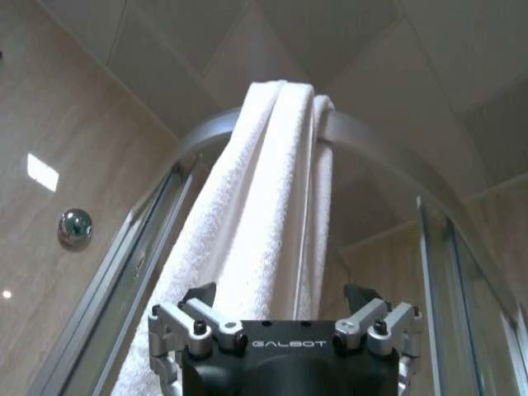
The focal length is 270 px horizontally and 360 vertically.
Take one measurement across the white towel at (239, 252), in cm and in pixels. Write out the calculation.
Actual size ≈ 19.0 cm
Opposite edges: (183, 227), (320, 290)
Apparent size = √((320 - 183)² + (290 - 227)²) = 151 px
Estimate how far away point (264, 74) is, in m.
0.910
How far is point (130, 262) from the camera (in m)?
0.566
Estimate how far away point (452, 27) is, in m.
0.700
